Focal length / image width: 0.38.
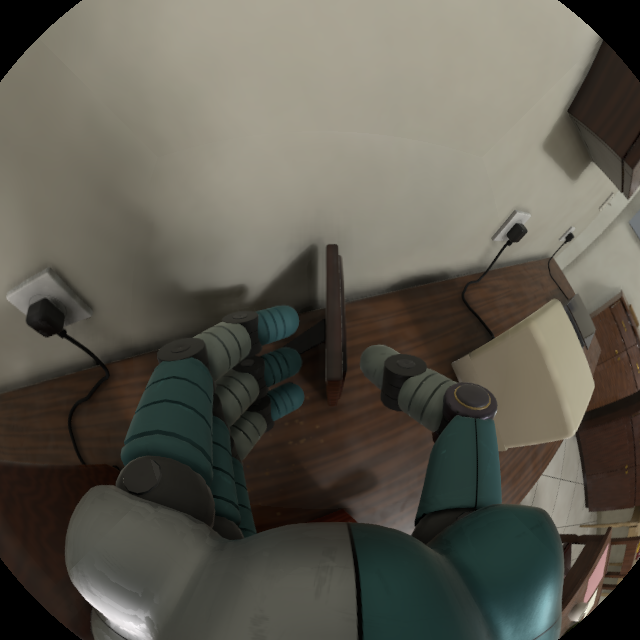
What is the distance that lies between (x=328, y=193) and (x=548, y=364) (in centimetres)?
30.4

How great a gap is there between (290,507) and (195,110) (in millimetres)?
377

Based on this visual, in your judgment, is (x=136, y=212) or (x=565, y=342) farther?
(x=565, y=342)

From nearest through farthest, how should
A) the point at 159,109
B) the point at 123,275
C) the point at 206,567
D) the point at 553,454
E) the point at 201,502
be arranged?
the point at 206,567
the point at 201,502
the point at 159,109
the point at 123,275
the point at 553,454

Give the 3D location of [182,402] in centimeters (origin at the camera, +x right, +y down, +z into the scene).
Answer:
(-4.9, 2.9, 7.2)

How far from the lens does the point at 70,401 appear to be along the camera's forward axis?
0.212m

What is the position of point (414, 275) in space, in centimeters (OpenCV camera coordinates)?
(17.1, -8.0, 40.7)

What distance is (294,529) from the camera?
0.117ft

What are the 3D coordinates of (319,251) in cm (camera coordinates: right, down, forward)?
(-0.1, -7.7, 26.2)

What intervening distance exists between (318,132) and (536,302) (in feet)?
2.374

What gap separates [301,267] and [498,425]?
14.19 inches

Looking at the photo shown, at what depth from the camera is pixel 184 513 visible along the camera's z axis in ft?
0.121

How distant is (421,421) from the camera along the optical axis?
0.439ft

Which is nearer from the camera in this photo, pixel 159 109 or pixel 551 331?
pixel 159 109

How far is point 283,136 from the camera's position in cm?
13.0

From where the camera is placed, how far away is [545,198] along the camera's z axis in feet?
0.947

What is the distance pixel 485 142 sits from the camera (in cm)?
16.4

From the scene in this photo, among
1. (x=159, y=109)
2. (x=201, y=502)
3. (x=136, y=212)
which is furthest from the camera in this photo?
(x=136, y=212)

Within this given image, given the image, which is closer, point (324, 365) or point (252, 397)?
point (252, 397)

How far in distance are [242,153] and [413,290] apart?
0.360m

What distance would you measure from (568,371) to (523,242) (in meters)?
0.450

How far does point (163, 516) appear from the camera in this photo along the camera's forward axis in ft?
0.101

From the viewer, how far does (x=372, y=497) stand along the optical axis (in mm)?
244
